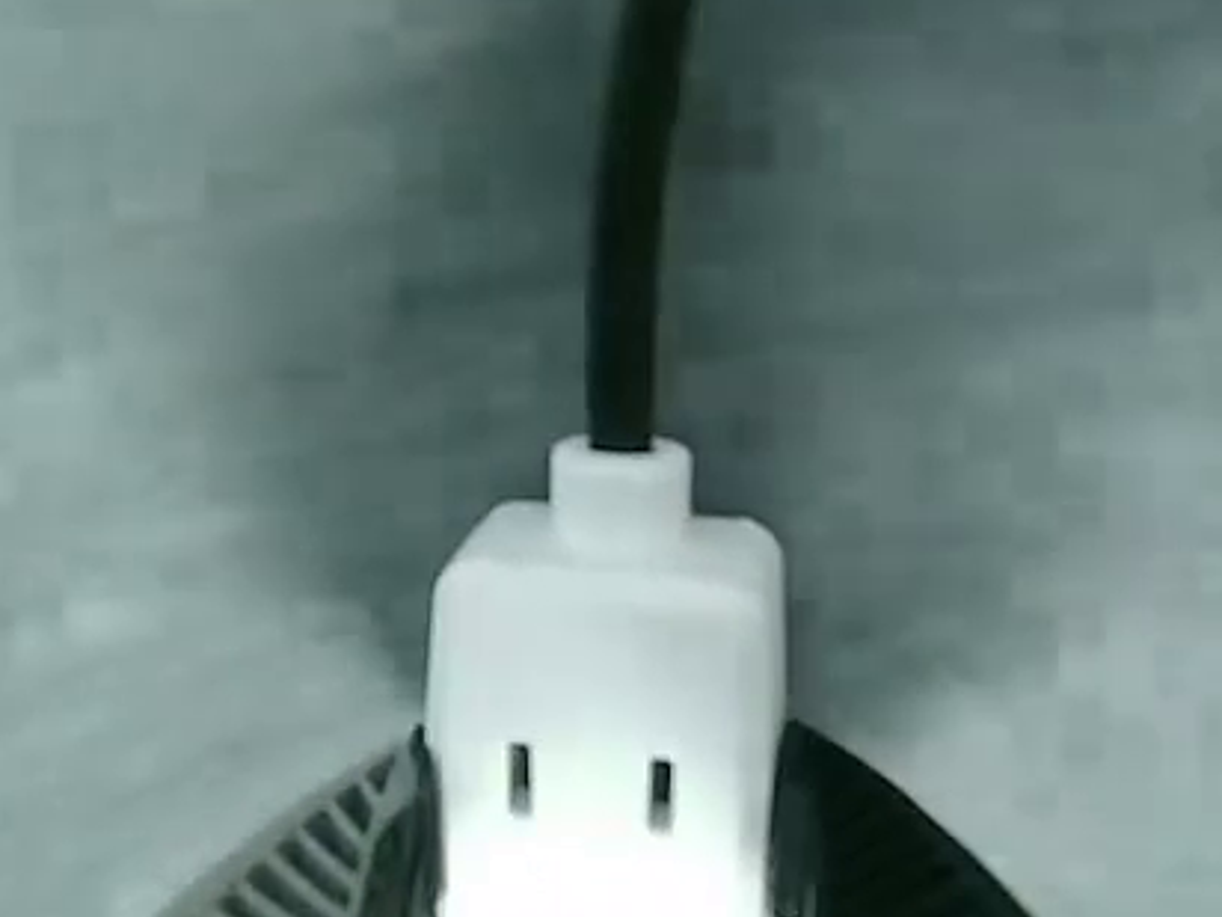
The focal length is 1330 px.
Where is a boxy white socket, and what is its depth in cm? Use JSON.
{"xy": [600, 642], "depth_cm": 11.3}
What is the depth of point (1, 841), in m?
0.161
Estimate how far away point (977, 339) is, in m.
0.129
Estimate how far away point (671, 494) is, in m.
0.114
